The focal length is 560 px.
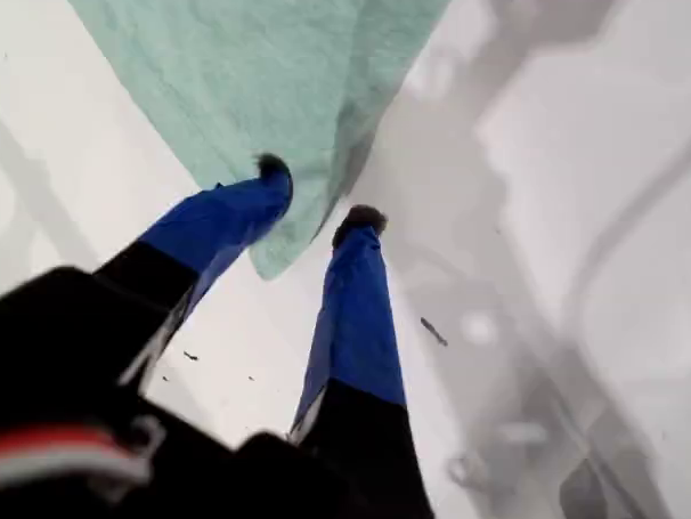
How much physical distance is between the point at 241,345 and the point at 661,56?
0.23m

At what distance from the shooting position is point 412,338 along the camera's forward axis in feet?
0.81

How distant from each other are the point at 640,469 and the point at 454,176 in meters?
0.13

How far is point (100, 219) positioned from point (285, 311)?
0.488 feet

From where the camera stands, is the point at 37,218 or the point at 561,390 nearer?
the point at 561,390

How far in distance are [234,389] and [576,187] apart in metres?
0.21

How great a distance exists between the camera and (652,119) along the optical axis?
0.18 meters

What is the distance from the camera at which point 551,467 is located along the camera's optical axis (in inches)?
9.34

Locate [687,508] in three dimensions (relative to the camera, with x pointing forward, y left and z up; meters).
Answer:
(0.216, -0.129, -0.094)

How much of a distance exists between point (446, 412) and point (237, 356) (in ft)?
0.39

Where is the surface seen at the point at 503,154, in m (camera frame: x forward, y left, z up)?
(0.204, -0.057, 0.038)

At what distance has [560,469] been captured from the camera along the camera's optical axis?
0.24 m

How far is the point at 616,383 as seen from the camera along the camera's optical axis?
0.21 metres

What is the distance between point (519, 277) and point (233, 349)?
16.4cm

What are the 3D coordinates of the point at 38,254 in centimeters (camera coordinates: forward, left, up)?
(39.2, 21.6, 0.3)

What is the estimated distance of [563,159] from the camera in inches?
7.63

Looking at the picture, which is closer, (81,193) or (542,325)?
(542,325)

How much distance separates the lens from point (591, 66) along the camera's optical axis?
179 millimetres

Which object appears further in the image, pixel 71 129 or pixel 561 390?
pixel 71 129

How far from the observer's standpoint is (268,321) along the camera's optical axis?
0.944ft

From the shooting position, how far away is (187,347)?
1.072 ft
